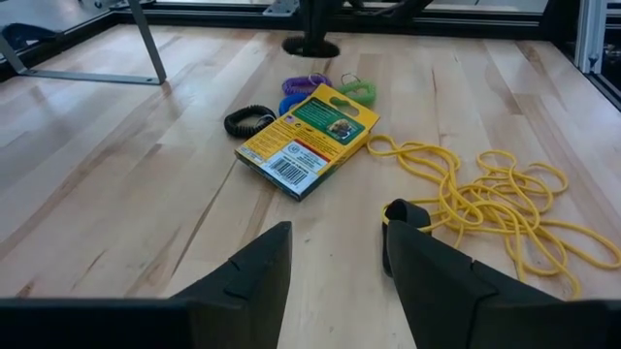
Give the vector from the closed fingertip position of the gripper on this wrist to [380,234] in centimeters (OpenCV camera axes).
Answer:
(3.6, 1.9, 10.6)

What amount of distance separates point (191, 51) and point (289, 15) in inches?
6.69

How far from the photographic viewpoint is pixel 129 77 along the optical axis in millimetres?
406

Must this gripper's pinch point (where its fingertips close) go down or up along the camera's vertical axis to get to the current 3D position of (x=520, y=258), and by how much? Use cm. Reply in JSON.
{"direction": "down", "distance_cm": 3.1}

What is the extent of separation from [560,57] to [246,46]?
1.436 feet

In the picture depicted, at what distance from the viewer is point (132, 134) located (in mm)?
312

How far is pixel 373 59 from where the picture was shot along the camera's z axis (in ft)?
1.401

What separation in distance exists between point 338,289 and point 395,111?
0.690 ft

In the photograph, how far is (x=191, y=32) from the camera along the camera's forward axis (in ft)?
1.734

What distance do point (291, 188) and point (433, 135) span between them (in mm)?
152

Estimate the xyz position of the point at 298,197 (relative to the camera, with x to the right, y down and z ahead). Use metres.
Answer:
(-0.011, 0.014, 0.235)

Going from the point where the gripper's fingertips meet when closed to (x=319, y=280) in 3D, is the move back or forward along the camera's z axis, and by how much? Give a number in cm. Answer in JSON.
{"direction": "forward", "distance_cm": 8.2}

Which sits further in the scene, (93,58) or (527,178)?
(93,58)

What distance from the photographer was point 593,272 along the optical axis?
0.190 meters

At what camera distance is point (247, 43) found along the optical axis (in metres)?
0.485

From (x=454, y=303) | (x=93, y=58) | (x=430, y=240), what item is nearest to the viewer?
(x=454, y=303)

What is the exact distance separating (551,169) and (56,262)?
1.228 feet

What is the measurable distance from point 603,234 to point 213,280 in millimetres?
261

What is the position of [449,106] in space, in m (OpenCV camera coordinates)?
(0.146, -0.077, 0.335)

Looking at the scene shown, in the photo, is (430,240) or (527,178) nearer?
(430,240)

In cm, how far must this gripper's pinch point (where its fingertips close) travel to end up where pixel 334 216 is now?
11.9

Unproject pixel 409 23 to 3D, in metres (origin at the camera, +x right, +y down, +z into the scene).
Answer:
(0.150, -0.239, 0.483)

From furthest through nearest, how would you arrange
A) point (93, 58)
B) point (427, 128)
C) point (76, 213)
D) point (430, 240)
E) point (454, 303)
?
point (93, 58) > point (427, 128) > point (76, 213) > point (430, 240) > point (454, 303)

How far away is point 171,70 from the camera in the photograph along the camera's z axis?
0.421 m

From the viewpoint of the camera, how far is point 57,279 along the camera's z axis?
0.195 metres

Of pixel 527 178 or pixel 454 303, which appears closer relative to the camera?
pixel 454 303

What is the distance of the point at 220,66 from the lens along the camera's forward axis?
16.71 inches
